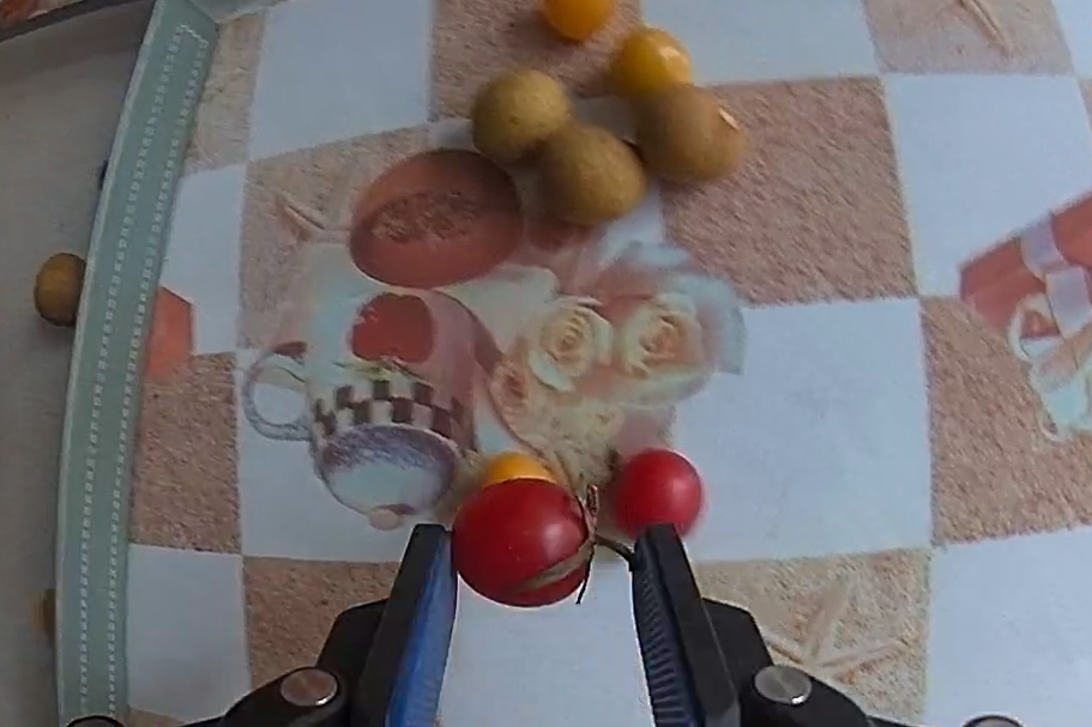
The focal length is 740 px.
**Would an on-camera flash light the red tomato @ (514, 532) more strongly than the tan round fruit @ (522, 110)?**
yes

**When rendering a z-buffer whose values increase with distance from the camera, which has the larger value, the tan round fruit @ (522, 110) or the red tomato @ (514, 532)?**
the tan round fruit

